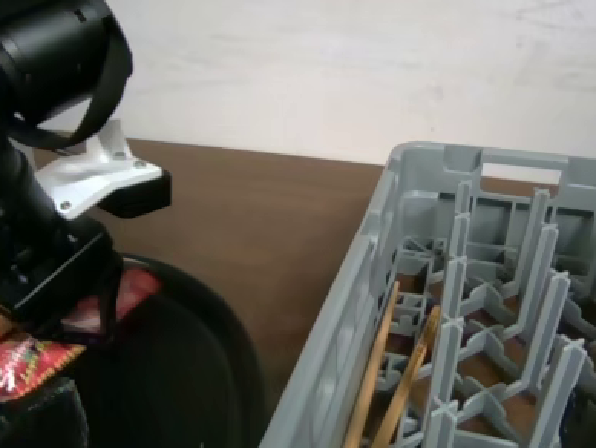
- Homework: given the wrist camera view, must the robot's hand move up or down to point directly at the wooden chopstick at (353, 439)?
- Should be down.
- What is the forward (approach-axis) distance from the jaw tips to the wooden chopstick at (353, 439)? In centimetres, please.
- Roughly 11.6cm ahead of the tips.
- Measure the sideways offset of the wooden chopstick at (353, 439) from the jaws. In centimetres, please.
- Approximately 1.9cm right.
